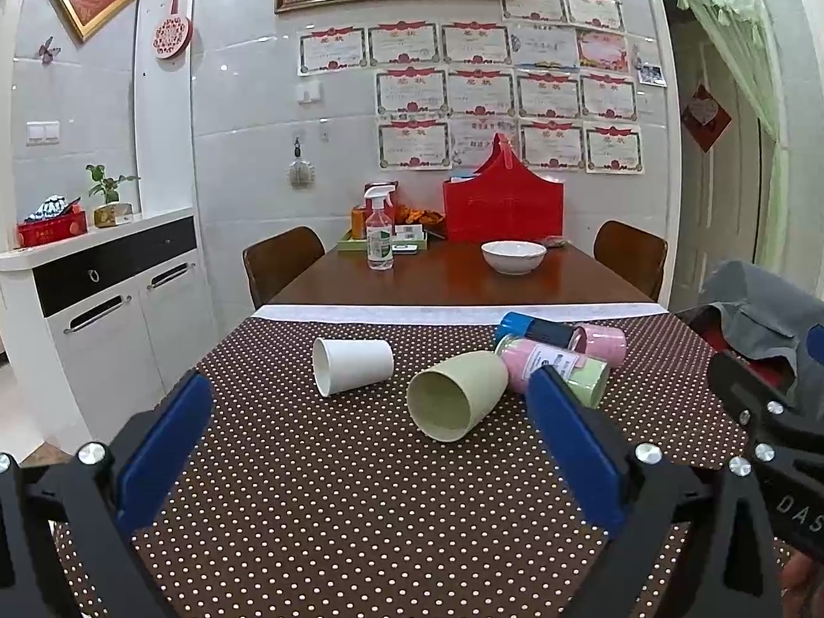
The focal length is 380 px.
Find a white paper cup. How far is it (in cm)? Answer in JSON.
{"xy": [352, 366], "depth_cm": 44.2}
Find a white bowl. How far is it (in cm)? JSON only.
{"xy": [514, 258], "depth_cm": 85.3}
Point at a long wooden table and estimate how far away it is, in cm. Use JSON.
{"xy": [464, 286], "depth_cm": 83.1}
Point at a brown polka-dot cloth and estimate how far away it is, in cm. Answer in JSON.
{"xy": [364, 500], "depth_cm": 29.1}
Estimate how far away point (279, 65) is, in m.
1.391
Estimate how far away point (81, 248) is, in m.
0.950
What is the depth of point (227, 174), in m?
1.548
